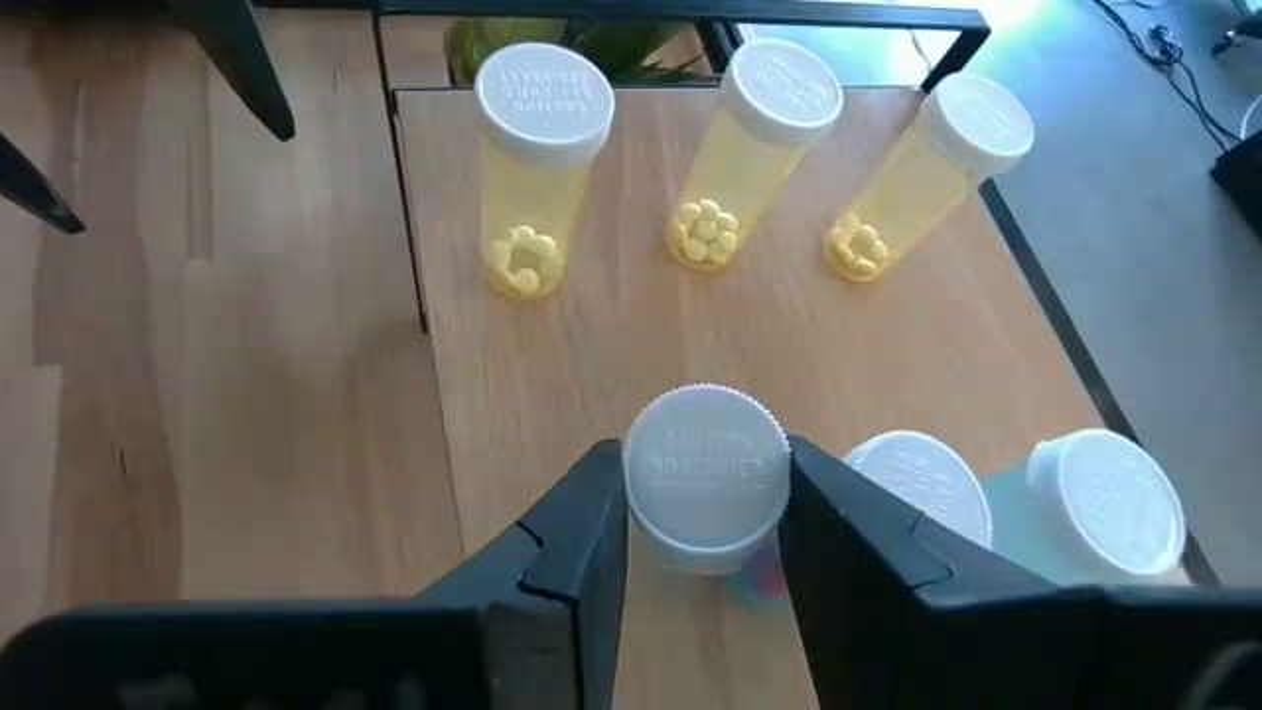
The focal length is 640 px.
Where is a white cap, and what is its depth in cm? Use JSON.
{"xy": [545, 91], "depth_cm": 12.2}
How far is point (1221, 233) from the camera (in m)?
1.918
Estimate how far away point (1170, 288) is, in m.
1.751
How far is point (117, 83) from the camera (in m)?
0.327
